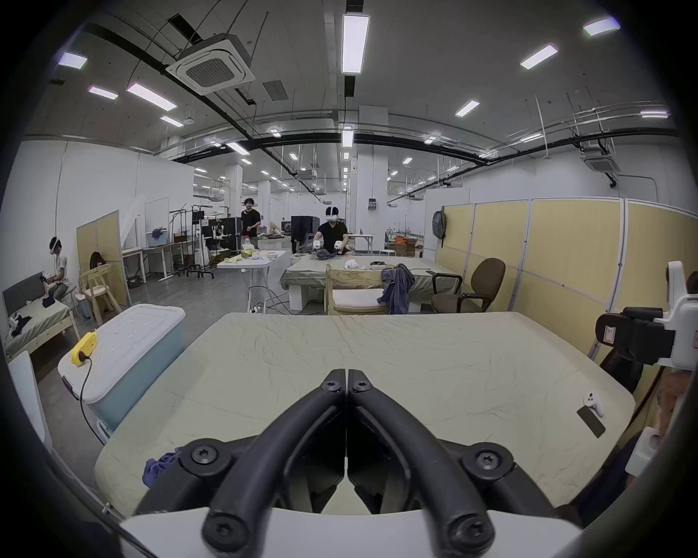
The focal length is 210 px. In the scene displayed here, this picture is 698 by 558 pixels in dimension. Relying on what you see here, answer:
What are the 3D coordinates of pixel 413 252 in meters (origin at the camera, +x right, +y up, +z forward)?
(2.023, 0.872, 6.282)

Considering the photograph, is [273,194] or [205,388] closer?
[205,388]

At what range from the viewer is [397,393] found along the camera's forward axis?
591mm

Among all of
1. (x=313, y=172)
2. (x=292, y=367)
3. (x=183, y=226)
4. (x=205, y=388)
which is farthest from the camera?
(x=313, y=172)

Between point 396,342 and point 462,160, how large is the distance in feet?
27.502

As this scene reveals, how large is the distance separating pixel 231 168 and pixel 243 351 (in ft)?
26.164

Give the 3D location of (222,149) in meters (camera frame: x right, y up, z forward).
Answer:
(-4.070, 4.211, 4.958)

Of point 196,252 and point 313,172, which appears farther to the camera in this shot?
point 313,172

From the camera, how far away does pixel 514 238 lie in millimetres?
1575

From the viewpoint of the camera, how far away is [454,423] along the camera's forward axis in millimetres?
452

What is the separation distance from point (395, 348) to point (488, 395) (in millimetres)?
430

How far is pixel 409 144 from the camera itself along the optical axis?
17.023 feet

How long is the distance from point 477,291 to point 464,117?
23.215 feet

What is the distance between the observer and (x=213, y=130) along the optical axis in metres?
4.535

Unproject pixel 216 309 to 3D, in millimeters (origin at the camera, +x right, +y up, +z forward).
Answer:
(-1667, -369, 2231)

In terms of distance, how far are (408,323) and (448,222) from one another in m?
2.575

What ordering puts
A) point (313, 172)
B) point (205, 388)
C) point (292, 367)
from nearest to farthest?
1. point (205, 388)
2. point (292, 367)
3. point (313, 172)

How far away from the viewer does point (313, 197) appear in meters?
7.191

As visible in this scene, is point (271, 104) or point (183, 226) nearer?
point (183, 226)

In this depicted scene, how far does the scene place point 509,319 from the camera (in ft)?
3.519

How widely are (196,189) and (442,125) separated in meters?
9.055

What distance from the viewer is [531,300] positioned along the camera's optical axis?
132.5cm

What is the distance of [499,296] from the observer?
1.762 meters
